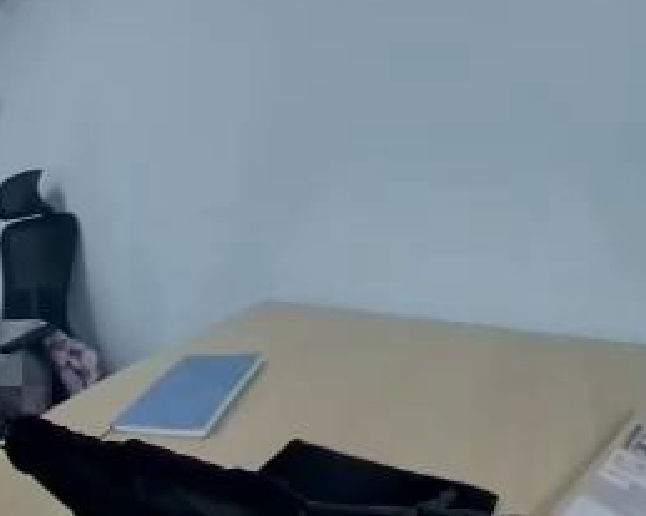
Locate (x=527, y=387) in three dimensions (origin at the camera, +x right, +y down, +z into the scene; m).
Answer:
(0.281, 0.186, 0.461)

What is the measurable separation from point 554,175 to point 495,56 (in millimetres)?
273

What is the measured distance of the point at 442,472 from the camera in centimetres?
33.6

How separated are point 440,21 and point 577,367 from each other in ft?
2.428

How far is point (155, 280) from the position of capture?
1.328m

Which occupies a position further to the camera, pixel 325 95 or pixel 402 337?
pixel 325 95

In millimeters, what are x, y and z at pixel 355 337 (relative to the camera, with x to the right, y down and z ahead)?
(55, 146, 704)

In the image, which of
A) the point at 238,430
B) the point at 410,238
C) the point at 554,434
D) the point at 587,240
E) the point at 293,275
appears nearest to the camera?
the point at 554,434

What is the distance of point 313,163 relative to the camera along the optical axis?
926mm

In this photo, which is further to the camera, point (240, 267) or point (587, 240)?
point (240, 267)

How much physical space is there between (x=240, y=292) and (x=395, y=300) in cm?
46.3

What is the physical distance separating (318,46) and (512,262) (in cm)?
66.1

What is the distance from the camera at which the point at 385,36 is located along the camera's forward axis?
79.2 centimetres

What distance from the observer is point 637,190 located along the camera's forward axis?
55.4cm

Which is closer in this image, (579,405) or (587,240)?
(579,405)

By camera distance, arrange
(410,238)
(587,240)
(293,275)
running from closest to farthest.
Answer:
1. (587,240)
2. (410,238)
3. (293,275)

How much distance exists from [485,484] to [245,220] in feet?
2.923

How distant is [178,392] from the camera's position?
0.552m

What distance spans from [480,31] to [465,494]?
81.2 centimetres

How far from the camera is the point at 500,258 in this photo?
0.723 meters

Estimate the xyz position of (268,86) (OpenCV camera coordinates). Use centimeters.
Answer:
(-15.1, -41.2, 96.4)

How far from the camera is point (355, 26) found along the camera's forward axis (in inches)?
32.45

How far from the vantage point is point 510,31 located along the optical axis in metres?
0.652
